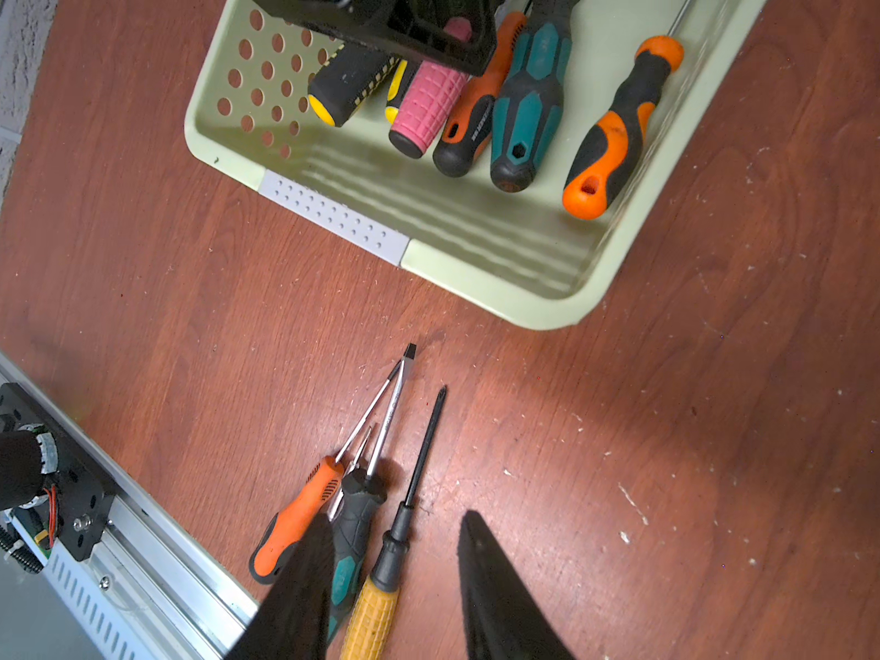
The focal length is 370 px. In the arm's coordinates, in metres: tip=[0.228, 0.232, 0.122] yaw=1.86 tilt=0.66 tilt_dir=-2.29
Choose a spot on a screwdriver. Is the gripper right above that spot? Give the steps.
Screwdriver: pixel (609, 149)
Spot straight below the gripper: (486, 444)
Error right in the image ≈ 0.059 m
Error up in the image ≈ 0.128 m
Image right, in the arm's axes = (cos(yaw), sin(yaw)) = (cos(1.86), sin(1.86)) = (-0.285, 0.958)
Image up, in the arm's axes = (-sin(yaw), cos(yaw)) = (-0.958, -0.285)
Move = error right · image right + error up · image up = 0.059 · (-0.285, 0.958) + 0.128 · (-0.958, -0.285) = (-0.139, 0.020) m
New position = tip + move = (0.228, 0.232) + (-0.139, 0.020) = (0.089, 0.252) m
Distance to move = √((-0.139)² + 0.020²) = 0.140 m
Lined up (within 0.02 m)? 0.140 ≥ 0.02, so no
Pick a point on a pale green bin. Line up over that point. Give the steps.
Pale green bin: pixel (502, 248)
Spot straight below the gripper: (486, 444)
Error right in the image ≈ 0.010 m
Error up in the image ≈ 0.099 m
Image right, in the arm's axes = (cos(yaw), sin(yaw)) = (cos(1.86), sin(1.86)) = (-0.285, 0.958)
Image up, in the arm's axes = (-sin(yaw), cos(yaw)) = (-0.958, -0.285)
Move = error right · image right + error up · image up = 0.010 · (-0.285, 0.958) + 0.099 · (-0.958, -0.285) = (-0.098, -0.019) m
New position = tip + move = (0.228, 0.232) + (-0.098, -0.019) = (0.130, 0.213) m
Distance to move = √((-0.098)² + (-0.019)²) = 0.100 m
Lined up before the move (within 0.02 m)? 0.100 ≥ 0.02, so no
